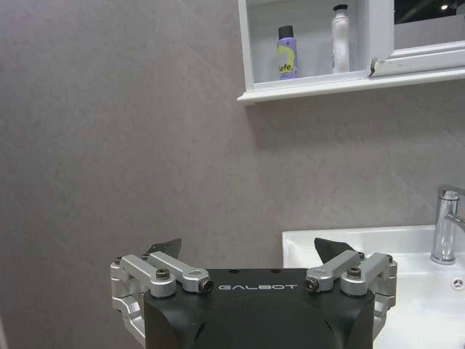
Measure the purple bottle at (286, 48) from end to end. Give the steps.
True size ≈ 11.9 cm
Edge pixels: (285, 25), (289, 78)
Size in pixels = √((289 − 285)² + (78 − 25)²) = 53 px
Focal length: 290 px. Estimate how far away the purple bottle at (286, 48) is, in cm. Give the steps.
Depth = focal length × true size / size in pixels = 290 × 11.9 / 53 = 65.1 cm
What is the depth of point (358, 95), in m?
0.709
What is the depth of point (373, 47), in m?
0.608
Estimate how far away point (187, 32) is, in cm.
77.1
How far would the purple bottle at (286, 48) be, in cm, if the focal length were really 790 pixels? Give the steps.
Depth = focal length × true size / size in pixels = 790 × 11.9 / 53 = 177.4 cm
